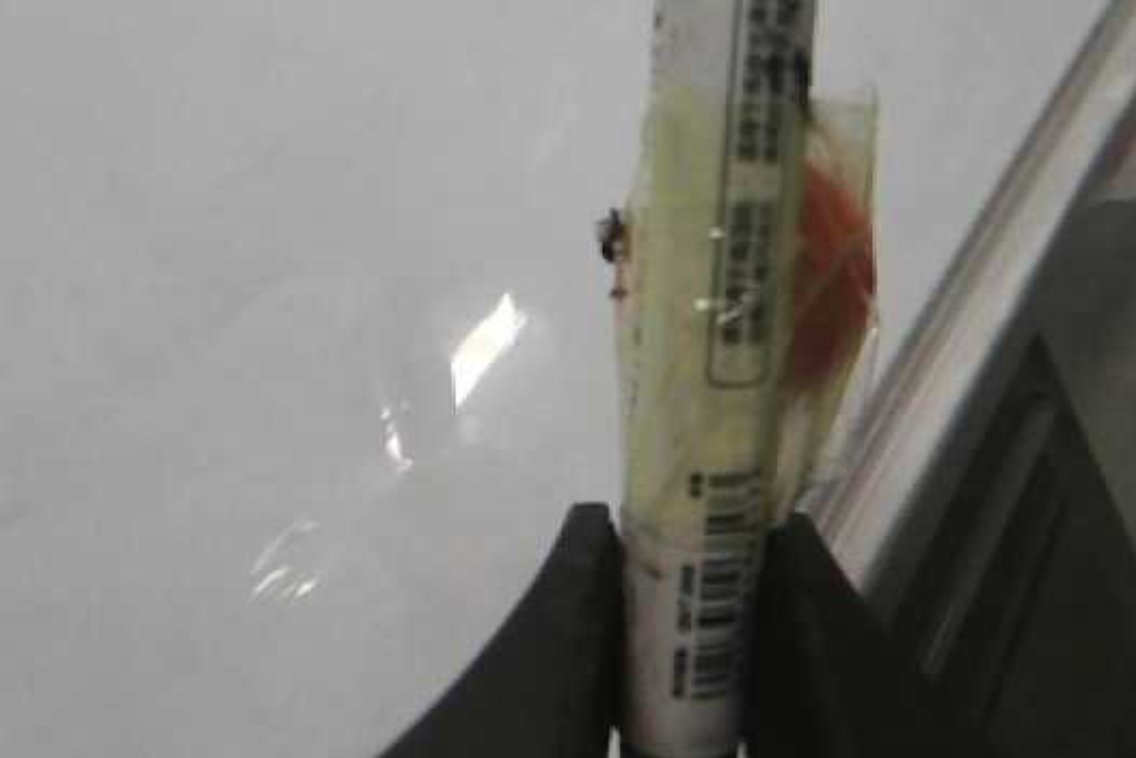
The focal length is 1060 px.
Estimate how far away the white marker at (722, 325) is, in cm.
9.7
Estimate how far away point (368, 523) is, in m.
0.190
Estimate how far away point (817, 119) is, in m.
0.120
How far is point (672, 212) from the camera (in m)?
0.093
